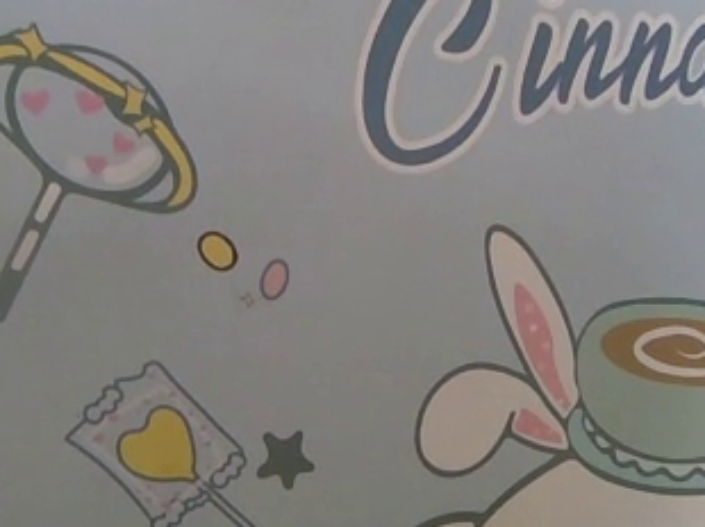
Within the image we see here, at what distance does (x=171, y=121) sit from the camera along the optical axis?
0.301 feet

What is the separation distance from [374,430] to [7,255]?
4.3 cm

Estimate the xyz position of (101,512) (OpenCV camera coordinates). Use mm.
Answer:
(-26, 25, 89)

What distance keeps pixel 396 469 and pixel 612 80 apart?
51 mm

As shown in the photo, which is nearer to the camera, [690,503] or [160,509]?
[160,509]

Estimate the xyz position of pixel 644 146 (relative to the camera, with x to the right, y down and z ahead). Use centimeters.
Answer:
(3.4, -1.4, 10.9)

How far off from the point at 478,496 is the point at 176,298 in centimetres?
4.2

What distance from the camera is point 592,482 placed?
108 millimetres

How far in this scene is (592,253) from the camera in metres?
0.107

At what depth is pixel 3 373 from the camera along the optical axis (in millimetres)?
87

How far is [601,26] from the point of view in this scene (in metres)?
0.106

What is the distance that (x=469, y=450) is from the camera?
0.102 meters

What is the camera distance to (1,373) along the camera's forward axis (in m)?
0.087

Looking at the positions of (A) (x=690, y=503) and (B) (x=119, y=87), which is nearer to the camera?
(B) (x=119, y=87)

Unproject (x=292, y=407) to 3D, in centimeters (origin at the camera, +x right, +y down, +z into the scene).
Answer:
(-0.6, 1.5, 9.4)

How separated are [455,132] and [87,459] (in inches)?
2.08

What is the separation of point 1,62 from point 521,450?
0.071 metres

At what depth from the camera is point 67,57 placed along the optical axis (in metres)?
0.089

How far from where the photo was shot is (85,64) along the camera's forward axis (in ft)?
0.294

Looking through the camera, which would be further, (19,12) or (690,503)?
(690,503)
